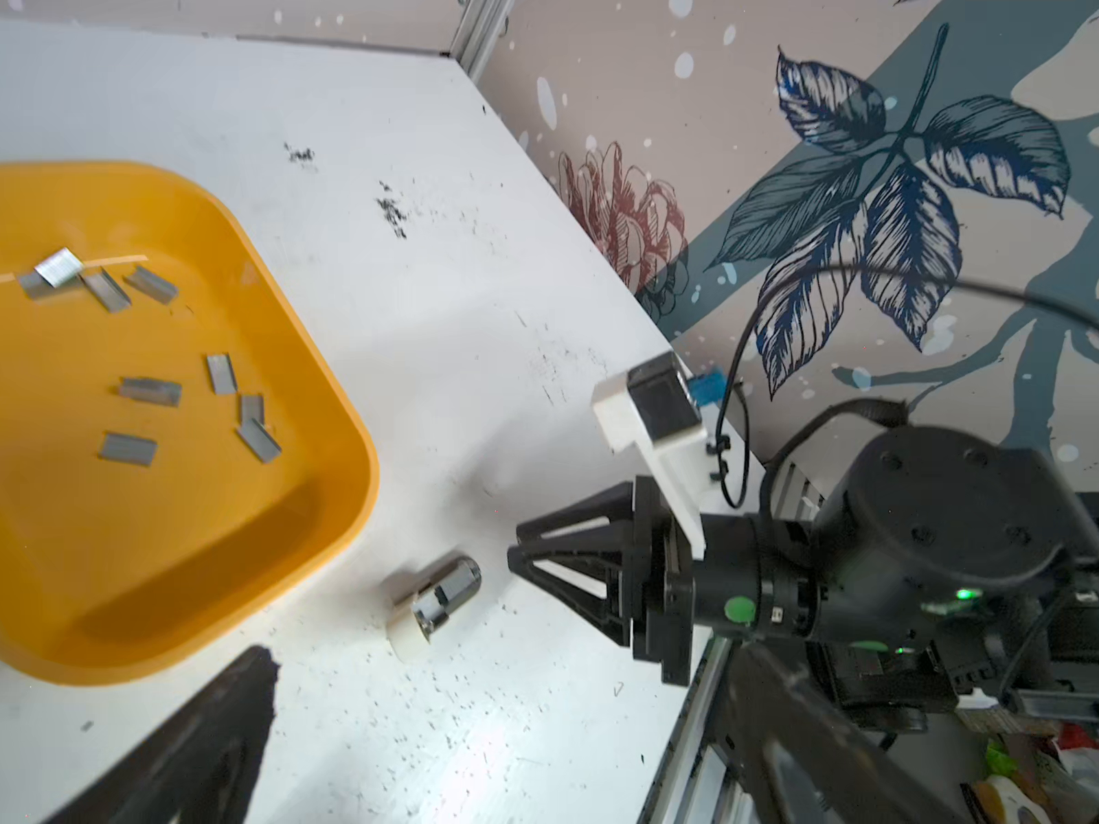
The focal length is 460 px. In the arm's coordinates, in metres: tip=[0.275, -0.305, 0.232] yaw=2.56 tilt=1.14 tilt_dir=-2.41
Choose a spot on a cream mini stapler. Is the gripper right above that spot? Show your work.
Cream mini stapler: pixel (437, 603)
Where the gripper would land: (293, 720)
Gap right in the picture ≈ 0.071 m
Gap up in the picture ≈ 0.060 m
Picture right, in the arm's axes = (cos(yaw), sin(yaw)) = (cos(2.56), sin(2.56)) = (-0.836, 0.549)
Picture up, in the arm's axes = (-sin(yaw), cos(yaw)) = (-0.549, -0.836)
Move = gap right × picture right + gap up × picture up = 0.071 × (-0.836, 0.549) + 0.060 × (-0.549, -0.836) = (-0.092, -0.011) m
Target = tip + move = (0.275, -0.305) + (-0.092, -0.011) = (0.183, -0.316) m
Distance to move = √((-0.092)² + (-0.011)²) = 0.093 m
Lined up (within 0.02 m)? 0.093 ≥ 0.02, so no
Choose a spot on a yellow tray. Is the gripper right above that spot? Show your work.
Yellow tray: pixel (58, 534)
Where the gripper would land: (293, 720)
Gap right in the picture ≈ -0.129 m
Gap up in the picture ≈ 0.070 m
Picture right, in the arm's axes = (cos(yaw), sin(yaw)) = (cos(2.56), sin(2.56)) = (-0.836, 0.549)
Picture up, in the arm's axes = (-sin(yaw), cos(yaw)) = (-0.549, -0.836)
Move = gap right × picture right + gap up × picture up = -0.129 × (-0.836, 0.549) + 0.070 × (-0.549, -0.836) = (0.069, -0.129) m
Target = tip + move = (0.275, -0.305) + (0.069, -0.129) = (0.344, -0.434) m
Distance to move = √(0.069² + (-0.129)²) = 0.146 m
Lined up (within 0.02 m)? 0.146 ≥ 0.02, so no
